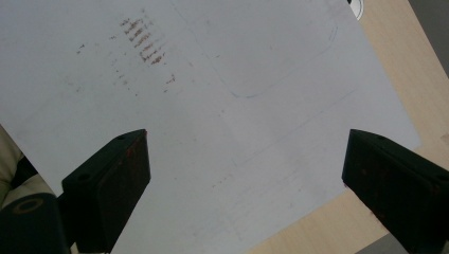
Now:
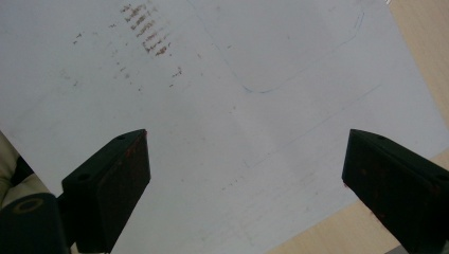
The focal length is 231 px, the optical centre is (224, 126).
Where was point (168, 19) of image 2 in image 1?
[163, 32]
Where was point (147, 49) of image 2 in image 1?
[144, 58]
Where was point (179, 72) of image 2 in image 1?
[172, 79]
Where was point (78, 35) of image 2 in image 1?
[82, 46]
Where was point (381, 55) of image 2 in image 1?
[354, 63]
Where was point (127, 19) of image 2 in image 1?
[126, 32]
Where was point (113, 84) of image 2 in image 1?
[113, 89]
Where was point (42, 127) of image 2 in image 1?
[46, 129]
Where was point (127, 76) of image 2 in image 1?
[125, 83]
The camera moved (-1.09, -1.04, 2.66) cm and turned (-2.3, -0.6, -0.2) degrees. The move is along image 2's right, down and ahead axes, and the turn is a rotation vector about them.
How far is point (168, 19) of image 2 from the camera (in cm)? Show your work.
In image 1: (163, 32)
Lens distortion: small
With the camera's turn undone = (163, 32) rotated by (2.3, 0.6, 0.2) degrees = (165, 21)
Parallax in x = 165 - 168 = -3 px, too small to triangulate
Estimated depth ≈ 27.7 cm
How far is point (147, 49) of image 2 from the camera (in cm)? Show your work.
In image 1: (144, 58)
Lens distortion: small
With the camera's turn undone = (144, 58) rotated by (2.3, 0.6, 0.2) degrees = (146, 48)
Parallax in x = 146 - 147 = -1 px, too small to triangulate
Estimated depth ≈ 28.1 cm
